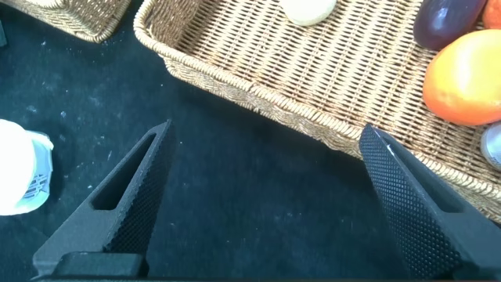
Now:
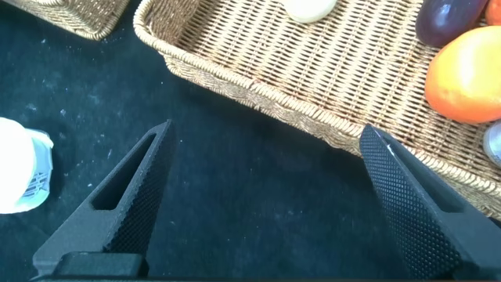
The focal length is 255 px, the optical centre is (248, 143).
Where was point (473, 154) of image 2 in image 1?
[470, 156]
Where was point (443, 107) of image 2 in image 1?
[441, 110]
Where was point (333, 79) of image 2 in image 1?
[332, 81]
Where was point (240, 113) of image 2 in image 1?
[239, 116]
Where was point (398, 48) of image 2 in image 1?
[396, 50]
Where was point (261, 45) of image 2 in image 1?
[261, 48]
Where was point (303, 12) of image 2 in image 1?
[301, 15]
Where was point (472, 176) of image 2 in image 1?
[469, 178]
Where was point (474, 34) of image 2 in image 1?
[472, 38]
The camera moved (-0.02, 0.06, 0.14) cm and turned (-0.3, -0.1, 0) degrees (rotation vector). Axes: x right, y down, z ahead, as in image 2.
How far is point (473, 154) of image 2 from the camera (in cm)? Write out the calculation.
In image 1: (470, 156)
Lens distortion: small
With the camera's turn undone = (470, 156) rotated by (0.3, 0.1, 0) degrees = (471, 155)
Parallax in x = 471 - 473 = -2 px, too small to triangulate
Depth ~ 22.6 cm
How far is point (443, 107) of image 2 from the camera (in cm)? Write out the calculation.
In image 1: (441, 110)
Lens distortion: small
With the camera's turn undone = (441, 110) rotated by (0.3, 0.1, 0) degrees = (442, 109)
Parallax in y = 109 - 107 = 2 px, too small to triangulate
Depth ~ 20.8 cm
